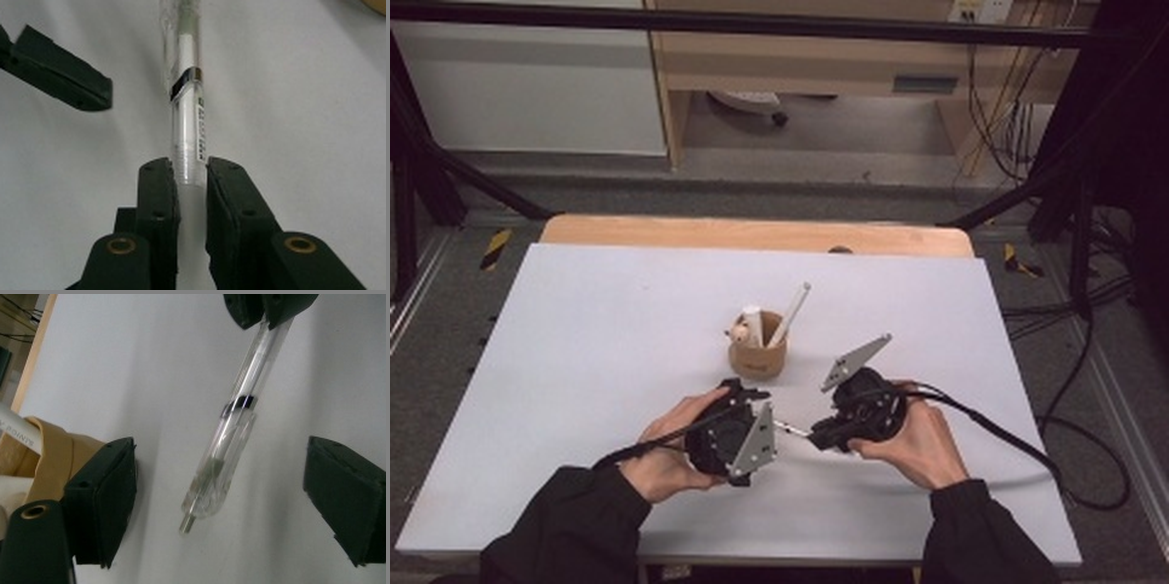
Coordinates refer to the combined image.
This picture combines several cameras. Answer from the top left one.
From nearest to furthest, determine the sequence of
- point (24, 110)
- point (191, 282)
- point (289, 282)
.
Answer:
point (289, 282)
point (191, 282)
point (24, 110)

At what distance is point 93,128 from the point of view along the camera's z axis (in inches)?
7.35

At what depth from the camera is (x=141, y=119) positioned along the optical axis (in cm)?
18.6

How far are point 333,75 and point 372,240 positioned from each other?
0.262ft

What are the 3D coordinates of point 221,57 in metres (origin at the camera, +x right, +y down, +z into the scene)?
(0.014, -0.046, 0.194)

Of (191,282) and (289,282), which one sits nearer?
(289,282)

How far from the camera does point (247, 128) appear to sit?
0.180m

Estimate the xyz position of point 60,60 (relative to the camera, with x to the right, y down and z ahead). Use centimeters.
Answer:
(-5.2, -3.3, 13.9)

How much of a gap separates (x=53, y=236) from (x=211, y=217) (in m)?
0.110

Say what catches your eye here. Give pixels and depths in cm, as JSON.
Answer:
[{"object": "pen", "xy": [187, 115], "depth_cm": 10.1}]

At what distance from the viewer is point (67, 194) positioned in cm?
17.7

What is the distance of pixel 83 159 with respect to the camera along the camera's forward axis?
0.597 ft

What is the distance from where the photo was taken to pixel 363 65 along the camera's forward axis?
18.6 cm

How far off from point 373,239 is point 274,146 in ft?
0.191

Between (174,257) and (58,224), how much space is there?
0.377 ft

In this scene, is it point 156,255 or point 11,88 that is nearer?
point 156,255

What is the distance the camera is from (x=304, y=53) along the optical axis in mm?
190

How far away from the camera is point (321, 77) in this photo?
7.31 inches
